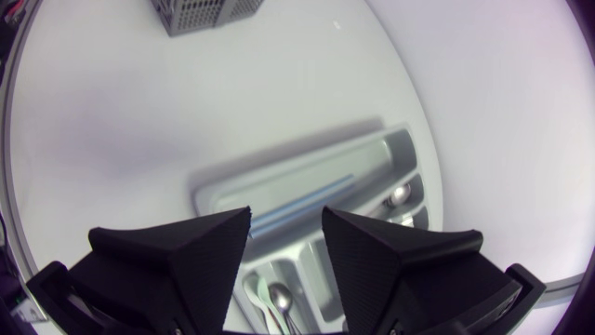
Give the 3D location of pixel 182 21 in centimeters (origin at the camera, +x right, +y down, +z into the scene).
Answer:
(-12.8, -16.2, 19.3)

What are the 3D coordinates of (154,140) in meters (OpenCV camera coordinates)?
(-0.139, -0.017, 0.187)

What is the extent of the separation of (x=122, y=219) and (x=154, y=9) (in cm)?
27.5

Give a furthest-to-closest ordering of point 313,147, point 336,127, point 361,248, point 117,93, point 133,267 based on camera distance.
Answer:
1. point 336,127
2. point 313,147
3. point 117,93
4. point 361,248
5. point 133,267

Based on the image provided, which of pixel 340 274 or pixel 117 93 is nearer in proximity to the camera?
pixel 340 274

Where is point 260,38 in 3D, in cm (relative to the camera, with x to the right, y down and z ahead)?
(-4.2, -17.7, 28.0)

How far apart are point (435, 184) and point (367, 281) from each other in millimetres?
584

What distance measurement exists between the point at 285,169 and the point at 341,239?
13.0 centimetres

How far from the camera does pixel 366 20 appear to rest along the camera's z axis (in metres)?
0.48

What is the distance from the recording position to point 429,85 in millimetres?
509

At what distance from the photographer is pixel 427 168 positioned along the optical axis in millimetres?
474

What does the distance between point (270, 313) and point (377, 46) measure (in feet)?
1.98

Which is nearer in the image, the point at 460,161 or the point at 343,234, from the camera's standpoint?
the point at 343,234

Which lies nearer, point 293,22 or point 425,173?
point 293,22

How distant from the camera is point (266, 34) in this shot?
287mm

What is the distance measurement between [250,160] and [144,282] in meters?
0.21

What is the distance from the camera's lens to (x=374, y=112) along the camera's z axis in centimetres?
38.2

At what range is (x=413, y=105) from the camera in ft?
1.63

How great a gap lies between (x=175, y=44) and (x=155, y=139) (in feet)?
0.42

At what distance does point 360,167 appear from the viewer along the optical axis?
1.072ft

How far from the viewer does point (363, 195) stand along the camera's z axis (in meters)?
0.28

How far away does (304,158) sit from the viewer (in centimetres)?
22.0

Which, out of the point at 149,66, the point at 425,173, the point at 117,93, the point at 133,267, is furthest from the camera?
the point at 425,173
